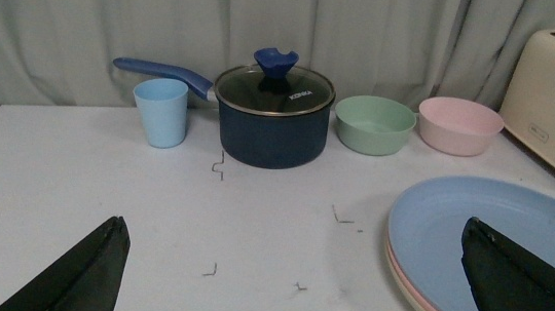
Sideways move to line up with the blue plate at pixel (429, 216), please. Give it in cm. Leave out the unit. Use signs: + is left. -19.4
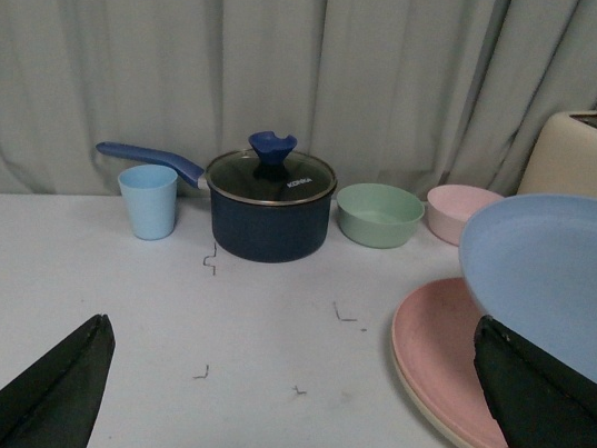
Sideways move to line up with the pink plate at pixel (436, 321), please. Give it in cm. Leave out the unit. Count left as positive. -18.8
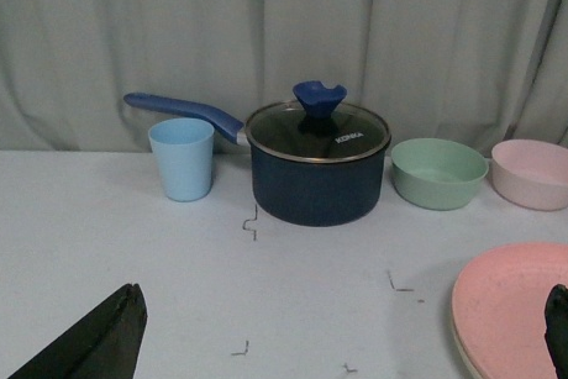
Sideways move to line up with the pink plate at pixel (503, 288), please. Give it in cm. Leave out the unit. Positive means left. -19.1
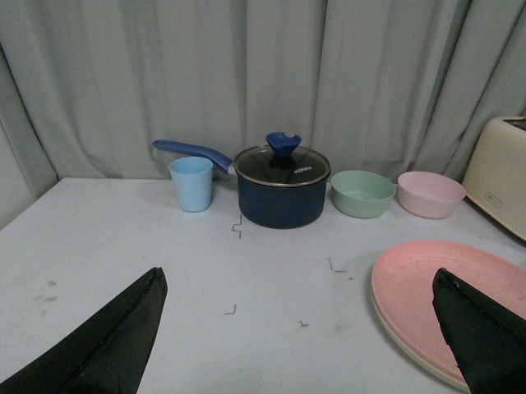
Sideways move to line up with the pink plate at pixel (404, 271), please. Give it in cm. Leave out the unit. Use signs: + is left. -19.1
